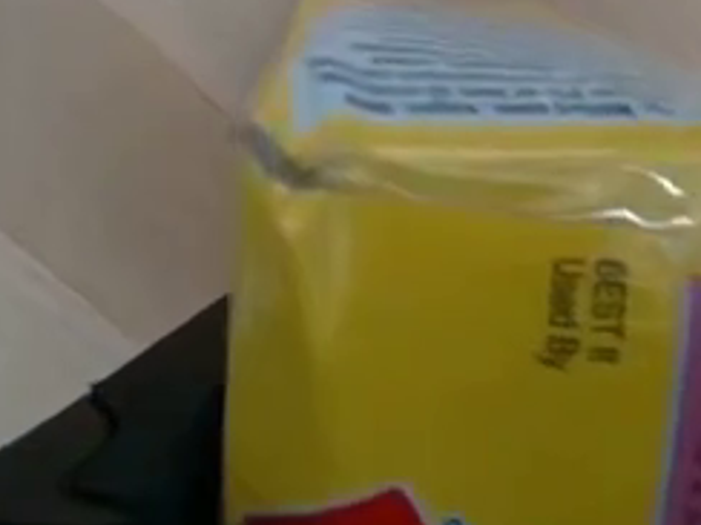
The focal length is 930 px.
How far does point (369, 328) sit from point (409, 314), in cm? About 0.3cm.
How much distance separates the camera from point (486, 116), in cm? About 6.3cm.
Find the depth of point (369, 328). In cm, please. About 6.3cm.
